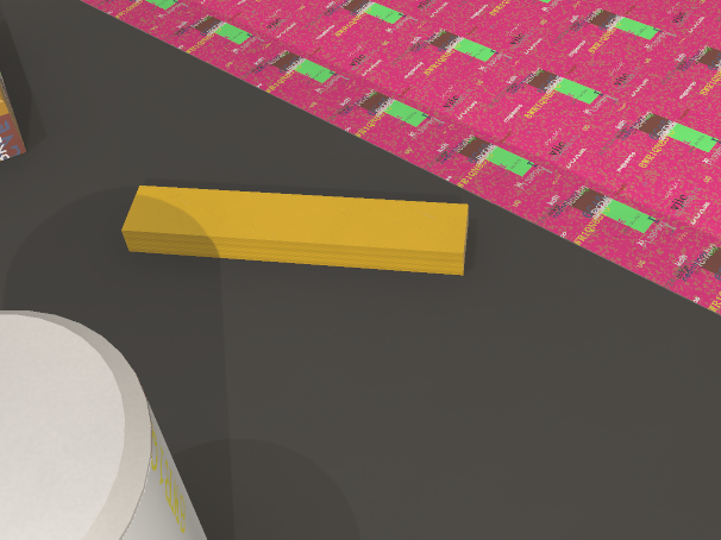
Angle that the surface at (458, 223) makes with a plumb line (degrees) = 90
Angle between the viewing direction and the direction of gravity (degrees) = 39
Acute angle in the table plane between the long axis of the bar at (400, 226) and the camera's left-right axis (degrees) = 8
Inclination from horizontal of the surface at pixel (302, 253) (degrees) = 90
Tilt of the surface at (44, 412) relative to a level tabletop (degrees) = 0
